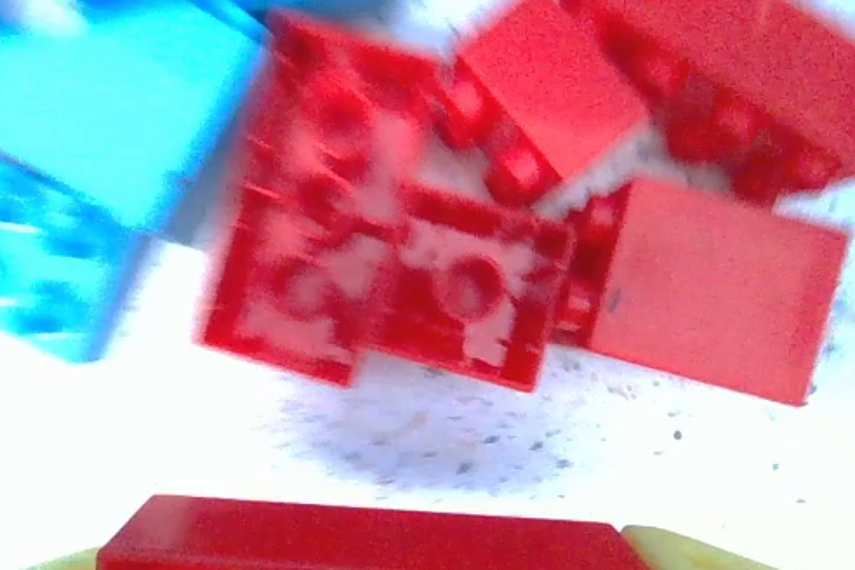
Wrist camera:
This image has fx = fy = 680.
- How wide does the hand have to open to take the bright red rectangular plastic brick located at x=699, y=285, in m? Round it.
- 0.04 m
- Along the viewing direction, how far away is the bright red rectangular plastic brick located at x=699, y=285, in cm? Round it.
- 12 cm
